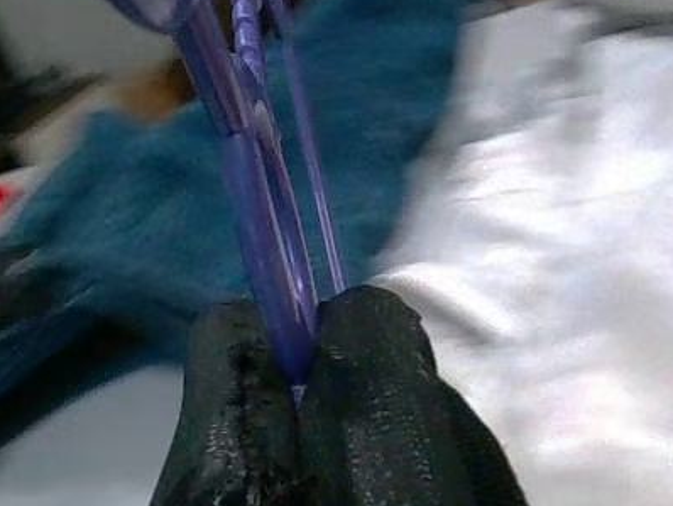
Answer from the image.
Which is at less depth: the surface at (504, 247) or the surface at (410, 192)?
The surface at (504, 247).
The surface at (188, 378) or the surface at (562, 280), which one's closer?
The surface at (188, 378).
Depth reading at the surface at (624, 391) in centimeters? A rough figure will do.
19 centimetres.
